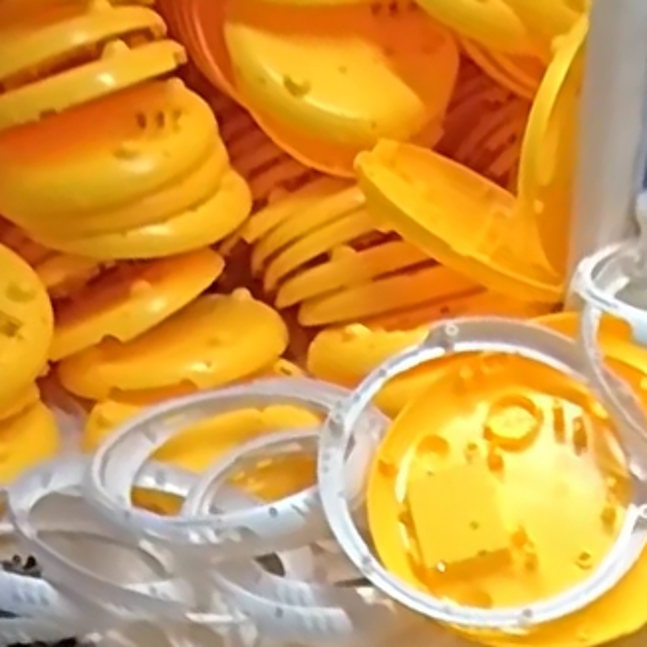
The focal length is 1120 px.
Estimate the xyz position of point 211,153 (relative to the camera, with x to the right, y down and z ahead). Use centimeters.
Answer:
(-8.5, -12.8, 85.8)

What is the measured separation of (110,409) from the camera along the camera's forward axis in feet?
2.714

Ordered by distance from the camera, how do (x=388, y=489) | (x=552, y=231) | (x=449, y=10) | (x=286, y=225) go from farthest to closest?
(x=286, y=225), (x=449, y=10), (x=552, y=231), (x=388, y=489)

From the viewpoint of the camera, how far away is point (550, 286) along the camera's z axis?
74.4 centimetres

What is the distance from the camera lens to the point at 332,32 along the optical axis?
2.911ft

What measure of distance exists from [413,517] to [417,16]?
436 mm

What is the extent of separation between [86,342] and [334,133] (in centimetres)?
24.3

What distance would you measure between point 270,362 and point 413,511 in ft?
0.853

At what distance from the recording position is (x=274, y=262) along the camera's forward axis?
0.922m

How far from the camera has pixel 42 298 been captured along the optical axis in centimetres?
80.9

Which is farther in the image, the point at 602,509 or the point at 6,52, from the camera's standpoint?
the point at 6,52

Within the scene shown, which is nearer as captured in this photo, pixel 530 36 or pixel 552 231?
pixel 552 231

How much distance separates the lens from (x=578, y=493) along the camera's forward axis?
0.628 meters

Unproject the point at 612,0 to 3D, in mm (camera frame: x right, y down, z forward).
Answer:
(164, -183, 661)

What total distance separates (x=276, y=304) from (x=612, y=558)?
0.399m

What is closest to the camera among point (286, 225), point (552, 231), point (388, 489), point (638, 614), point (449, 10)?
point (638, 614)

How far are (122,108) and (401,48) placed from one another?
0.724 feet

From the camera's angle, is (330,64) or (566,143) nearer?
(566,143)

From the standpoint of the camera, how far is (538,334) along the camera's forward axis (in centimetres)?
67.5

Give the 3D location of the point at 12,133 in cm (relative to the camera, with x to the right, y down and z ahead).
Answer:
(-21.5, -13.1, 78.2)

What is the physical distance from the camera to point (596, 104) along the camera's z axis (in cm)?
69.3

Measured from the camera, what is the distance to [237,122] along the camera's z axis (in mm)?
1013

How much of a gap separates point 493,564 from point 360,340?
0.748ft
